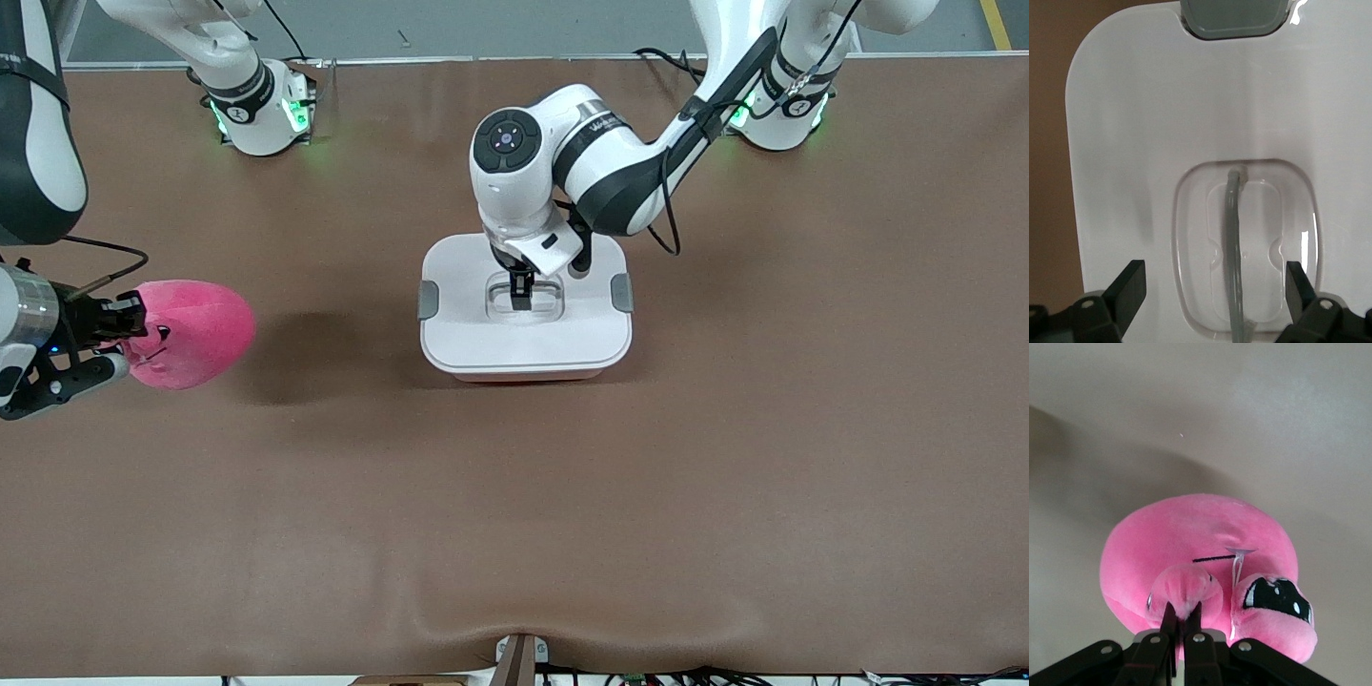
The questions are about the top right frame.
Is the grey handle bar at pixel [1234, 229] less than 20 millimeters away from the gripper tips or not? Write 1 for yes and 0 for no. 0
